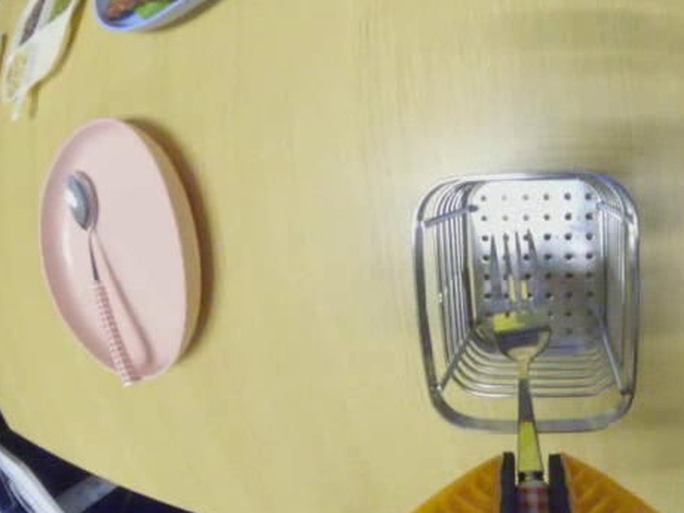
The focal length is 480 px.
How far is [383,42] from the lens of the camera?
0.862 ft

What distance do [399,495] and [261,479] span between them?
12.5 centimetres

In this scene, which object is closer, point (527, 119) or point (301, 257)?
point (527, 119)

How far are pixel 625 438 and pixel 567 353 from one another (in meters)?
0.083

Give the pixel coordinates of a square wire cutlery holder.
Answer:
(613, 304)

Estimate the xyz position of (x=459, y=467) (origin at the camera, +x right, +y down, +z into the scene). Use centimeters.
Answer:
(6.7, 16.6, 29.4)

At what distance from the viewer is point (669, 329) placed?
0.726 feet

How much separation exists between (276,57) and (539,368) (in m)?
0.279

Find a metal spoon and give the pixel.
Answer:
[97,275]

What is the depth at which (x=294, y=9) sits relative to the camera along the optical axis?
0.283 metres

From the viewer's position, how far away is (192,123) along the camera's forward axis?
1.070ft

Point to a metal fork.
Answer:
(524,363)

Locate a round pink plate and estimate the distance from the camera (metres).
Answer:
[153,232], 0.349 metres

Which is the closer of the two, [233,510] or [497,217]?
[497,217]

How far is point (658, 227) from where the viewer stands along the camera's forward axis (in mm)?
216

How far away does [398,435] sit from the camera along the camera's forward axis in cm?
30.5

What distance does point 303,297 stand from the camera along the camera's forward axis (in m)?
0.311

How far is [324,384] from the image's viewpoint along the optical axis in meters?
0.318

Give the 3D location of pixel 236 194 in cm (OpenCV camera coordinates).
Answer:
(-7.4, -4.5, 31.8)

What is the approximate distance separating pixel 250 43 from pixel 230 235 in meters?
0.147

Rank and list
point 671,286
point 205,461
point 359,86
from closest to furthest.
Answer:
point 671,286
point 359,86
point 205,461
